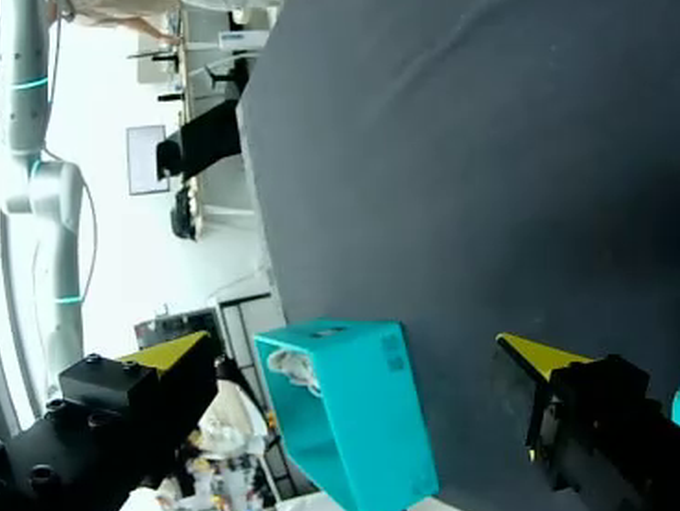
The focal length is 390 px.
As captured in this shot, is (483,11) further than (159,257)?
No

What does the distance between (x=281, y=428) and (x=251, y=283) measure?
8.591ft

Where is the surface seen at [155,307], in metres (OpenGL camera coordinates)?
(-1.514, -0.469, -2.961)

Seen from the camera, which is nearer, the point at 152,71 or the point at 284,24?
the point at 284,24

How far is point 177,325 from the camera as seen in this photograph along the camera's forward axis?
8.377ft

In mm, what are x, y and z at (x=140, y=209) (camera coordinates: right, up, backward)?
(-1699, 339, -3003)

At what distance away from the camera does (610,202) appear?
0.245 meters

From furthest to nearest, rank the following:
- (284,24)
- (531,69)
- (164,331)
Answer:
(164,331)
(284,24)
(531,69)

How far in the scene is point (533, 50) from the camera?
269 mm

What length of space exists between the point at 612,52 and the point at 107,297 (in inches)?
133.01

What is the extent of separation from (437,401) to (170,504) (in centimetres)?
341.5

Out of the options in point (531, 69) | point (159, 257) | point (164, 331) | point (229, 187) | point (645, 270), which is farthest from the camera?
point (229, 187)

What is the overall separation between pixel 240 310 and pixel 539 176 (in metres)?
3.181

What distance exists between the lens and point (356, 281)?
64.3cm

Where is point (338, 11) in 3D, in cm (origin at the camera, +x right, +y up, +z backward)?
(-0.6, 37.7, -52.3)

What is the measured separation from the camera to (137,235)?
2967 millimetres

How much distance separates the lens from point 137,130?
9.621 feet

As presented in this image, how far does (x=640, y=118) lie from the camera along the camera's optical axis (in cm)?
20.4

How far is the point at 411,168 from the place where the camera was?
0.458 m

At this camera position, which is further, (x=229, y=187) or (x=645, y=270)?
(x=229, y=187)

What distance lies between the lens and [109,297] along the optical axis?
9.195 feet

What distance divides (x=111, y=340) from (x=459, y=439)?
3.092m

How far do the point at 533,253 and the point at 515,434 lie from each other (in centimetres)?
21.7
